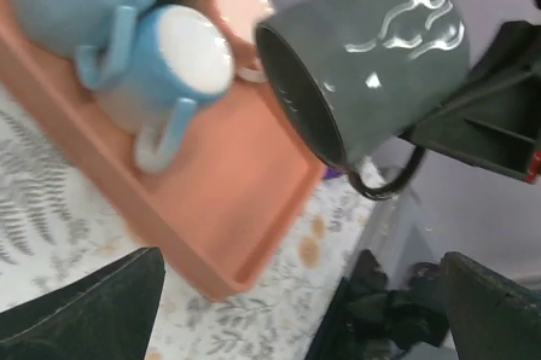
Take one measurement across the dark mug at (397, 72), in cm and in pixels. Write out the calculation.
Physical size ≈ 10.4 cm
Edges: (293, 125), (467, 38)
Apparent size = √((467 - 293)² + (125 - 38)²) = 195 px
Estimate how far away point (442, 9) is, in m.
0.235
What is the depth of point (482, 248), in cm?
84.6
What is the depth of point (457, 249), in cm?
87.0
